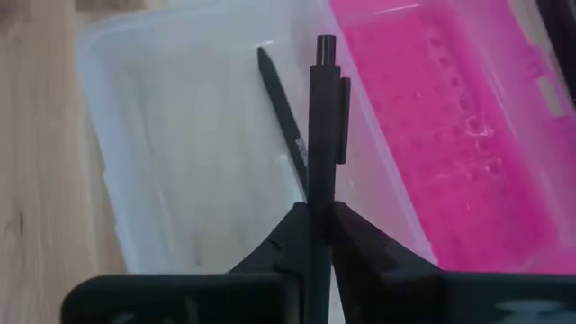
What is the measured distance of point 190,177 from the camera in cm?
16.6

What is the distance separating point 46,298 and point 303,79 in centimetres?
18.3

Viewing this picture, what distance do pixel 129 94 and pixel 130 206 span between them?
6.5cm

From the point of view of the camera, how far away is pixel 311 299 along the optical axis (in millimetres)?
90

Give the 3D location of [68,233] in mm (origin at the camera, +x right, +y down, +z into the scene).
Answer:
(-115, 36, 151)

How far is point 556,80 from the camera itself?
0.196 meters

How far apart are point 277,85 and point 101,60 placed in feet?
0.346

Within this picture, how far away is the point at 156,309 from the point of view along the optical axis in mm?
36

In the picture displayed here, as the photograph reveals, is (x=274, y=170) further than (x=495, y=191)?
No

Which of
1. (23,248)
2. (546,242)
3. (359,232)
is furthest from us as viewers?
(546,242)

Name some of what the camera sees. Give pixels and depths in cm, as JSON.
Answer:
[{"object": "black pen", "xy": [325, 135], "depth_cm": 9.6}]

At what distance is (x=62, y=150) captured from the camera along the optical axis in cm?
15.8

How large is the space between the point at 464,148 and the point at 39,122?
266 mm

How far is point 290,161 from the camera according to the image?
0.178 metres

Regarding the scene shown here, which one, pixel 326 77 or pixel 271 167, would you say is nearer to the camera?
pixel 326 77

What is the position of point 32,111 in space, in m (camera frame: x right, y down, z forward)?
(-0.141, -0.029, 0.159)

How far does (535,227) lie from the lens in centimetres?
20.0

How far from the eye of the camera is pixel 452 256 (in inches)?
7.38
